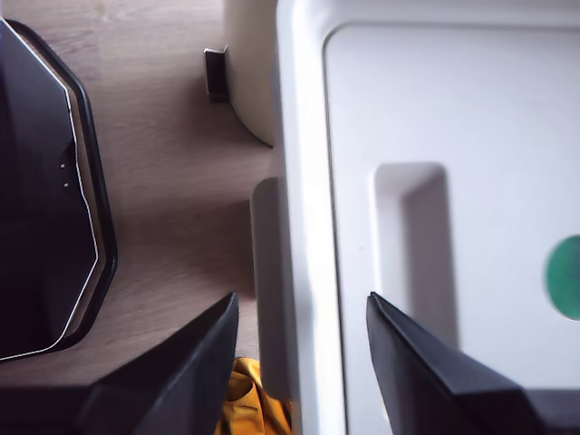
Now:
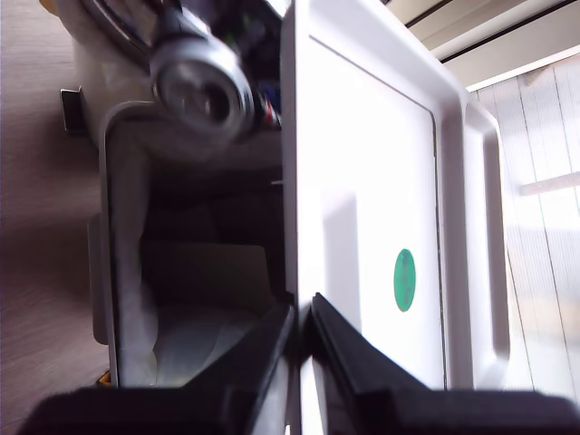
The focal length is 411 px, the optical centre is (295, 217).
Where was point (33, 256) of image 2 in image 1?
[169, 228]
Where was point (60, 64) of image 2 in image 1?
[204, 24]
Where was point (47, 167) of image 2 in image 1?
[188, 134]
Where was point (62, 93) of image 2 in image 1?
[205, 54]
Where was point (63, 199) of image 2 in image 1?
[201, 170]
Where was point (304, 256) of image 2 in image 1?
moved
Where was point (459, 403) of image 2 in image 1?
on the gripper
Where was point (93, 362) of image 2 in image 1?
hidden
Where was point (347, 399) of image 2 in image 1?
on the gripper
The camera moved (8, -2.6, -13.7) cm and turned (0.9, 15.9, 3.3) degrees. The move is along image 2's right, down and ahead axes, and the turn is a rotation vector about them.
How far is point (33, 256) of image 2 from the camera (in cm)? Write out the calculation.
Same point in image 1: (169, 228)
Lens distortion: small
Without the rotation = (169, 228) rotated by (-0.9, -15.9, -3.3) degrees = (30, 248)
Parallax in y = 248 − 256 = -8 px, too small to triangulate
Depth by eye ≈ 81.6 cm
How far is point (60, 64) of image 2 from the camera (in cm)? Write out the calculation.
Same point in image 1: (204, 24)
Lens distortion: small
Without the rotation = (204, 24) rotated by (-0.9, -15.9, -3.3) degrees = (62, 20)
Parallax in y = 20 − 64 = -44 px
Pixels from centre = 20 − 217 = -197 px
Depth = (focal length × move down − pixels from centre × move ahead) ÷ parallax = (411 × (-2.6) − (-197) × (-13.7)) ÷ (-44) = (-1068.6 − 2698.9) ÷ (-44) = -3767.5 ÷ (-44) = 85.6 cm
